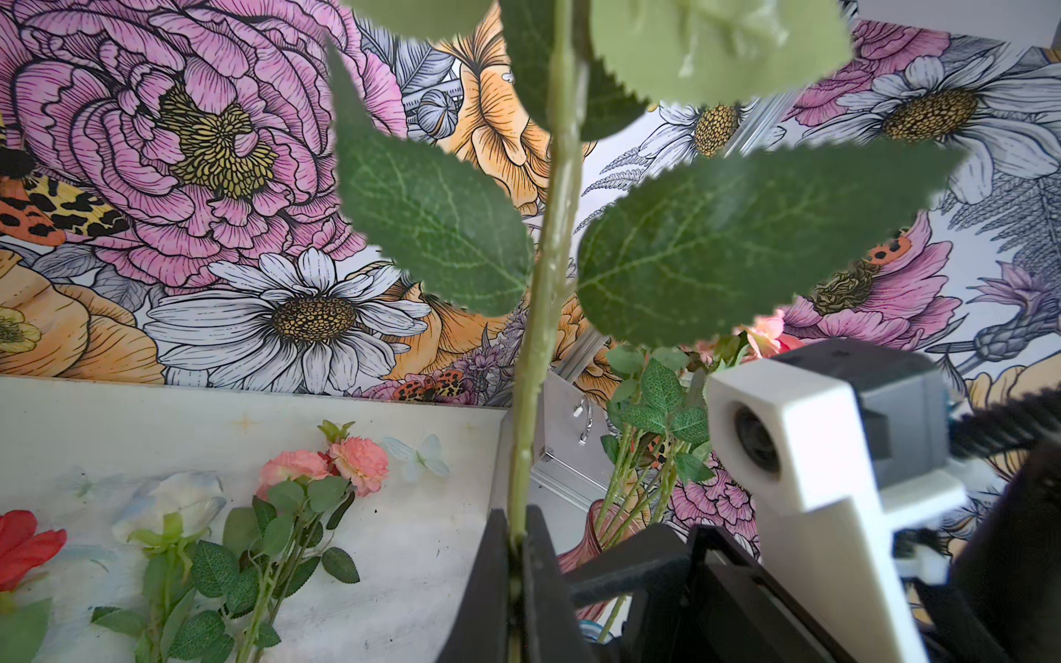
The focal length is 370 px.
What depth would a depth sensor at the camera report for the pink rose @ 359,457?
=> around 46 centimetres
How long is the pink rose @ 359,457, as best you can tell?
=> around 7 centimetres
